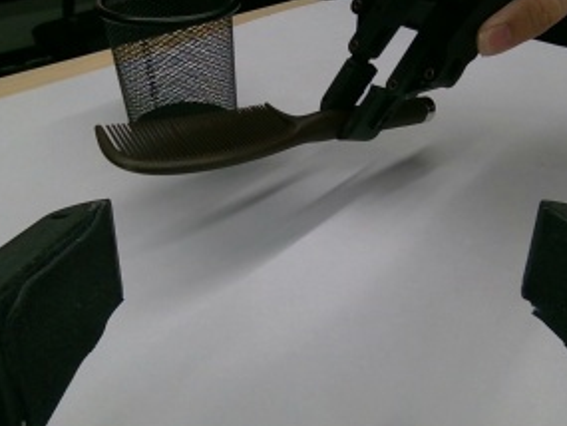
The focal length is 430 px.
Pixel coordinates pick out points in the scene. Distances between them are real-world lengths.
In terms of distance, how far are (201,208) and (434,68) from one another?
0.158m

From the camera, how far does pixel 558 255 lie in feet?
0.283

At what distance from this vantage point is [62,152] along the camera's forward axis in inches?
12.65

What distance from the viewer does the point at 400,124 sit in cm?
29.2

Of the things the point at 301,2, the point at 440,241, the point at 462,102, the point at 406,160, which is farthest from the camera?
the point at 301,2

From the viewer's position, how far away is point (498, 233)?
26.2cm

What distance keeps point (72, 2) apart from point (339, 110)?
0.909 meters

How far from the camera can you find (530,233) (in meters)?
0.263

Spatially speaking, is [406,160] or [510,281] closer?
[510,281]

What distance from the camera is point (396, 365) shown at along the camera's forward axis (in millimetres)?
195

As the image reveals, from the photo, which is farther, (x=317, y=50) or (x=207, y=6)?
(x=317, y=50)

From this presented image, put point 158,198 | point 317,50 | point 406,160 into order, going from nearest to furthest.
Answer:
1. point 158,198
2. point 406,160
3. point 317,50

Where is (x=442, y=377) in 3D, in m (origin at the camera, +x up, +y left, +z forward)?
(-0.074, -0.071, 0.191)

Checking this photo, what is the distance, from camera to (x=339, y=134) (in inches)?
10.54

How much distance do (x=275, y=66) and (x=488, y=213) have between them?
26.9 centimetres

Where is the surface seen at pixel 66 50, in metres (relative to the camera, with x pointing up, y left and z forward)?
(0.390, 0.521, 1.049)

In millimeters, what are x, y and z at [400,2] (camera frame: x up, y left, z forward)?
(115, -64, 234)

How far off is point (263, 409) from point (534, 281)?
0.126 meters

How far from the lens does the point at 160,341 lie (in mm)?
203

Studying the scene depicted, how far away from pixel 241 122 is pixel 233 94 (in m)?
0.082

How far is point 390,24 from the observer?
24.7 cm

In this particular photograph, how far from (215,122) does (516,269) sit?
187 millimetres
